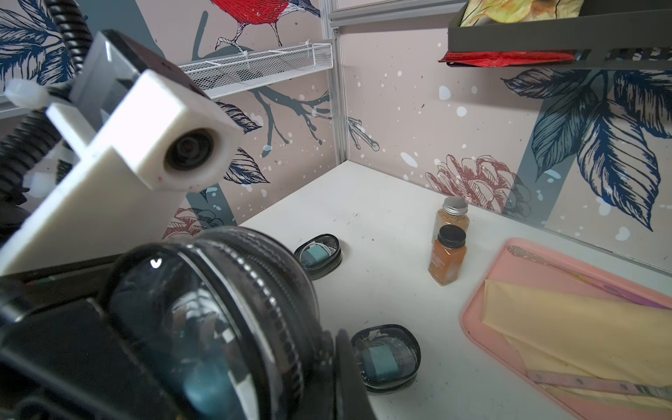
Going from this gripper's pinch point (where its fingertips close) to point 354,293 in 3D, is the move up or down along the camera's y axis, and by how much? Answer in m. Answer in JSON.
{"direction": "down", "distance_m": 0.106}

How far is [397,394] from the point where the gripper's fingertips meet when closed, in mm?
318

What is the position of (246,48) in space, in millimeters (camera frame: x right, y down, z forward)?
(-216, -367, 582)

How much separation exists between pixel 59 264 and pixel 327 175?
0.763 meters

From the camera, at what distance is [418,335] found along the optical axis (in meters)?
0.386

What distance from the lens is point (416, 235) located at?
557 mm

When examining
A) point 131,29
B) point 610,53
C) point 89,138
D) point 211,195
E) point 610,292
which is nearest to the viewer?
point 89,138

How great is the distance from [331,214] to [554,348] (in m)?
0.486

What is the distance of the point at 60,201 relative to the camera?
71 mm

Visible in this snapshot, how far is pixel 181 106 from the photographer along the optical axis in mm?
69

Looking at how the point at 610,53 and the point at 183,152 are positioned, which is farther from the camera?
the point at 610,53

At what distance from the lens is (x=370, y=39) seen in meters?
0.658

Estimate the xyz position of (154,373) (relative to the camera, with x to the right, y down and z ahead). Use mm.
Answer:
(-53, 46, 70)

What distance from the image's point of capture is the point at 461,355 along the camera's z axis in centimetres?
35.7

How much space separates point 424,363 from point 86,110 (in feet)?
1.421

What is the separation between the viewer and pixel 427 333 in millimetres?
389

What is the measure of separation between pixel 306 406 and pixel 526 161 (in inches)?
26.24

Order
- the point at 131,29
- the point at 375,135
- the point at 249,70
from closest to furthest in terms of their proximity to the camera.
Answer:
the point at 131,29
the point at 249,70
the point at 375,135

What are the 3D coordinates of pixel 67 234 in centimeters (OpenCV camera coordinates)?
(-8.8, 0.8, 7.7)

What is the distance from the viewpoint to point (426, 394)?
326 millimetres

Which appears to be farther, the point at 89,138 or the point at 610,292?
the point at 610,292

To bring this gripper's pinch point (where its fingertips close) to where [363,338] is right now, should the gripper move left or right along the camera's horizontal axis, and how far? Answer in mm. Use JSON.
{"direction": "right", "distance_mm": 45}

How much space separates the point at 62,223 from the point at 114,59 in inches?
1.98

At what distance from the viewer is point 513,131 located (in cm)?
52.7

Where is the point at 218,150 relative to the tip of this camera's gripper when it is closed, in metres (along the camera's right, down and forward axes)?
(-0.045, -0.071, -0.004)

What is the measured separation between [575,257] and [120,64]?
685 mm
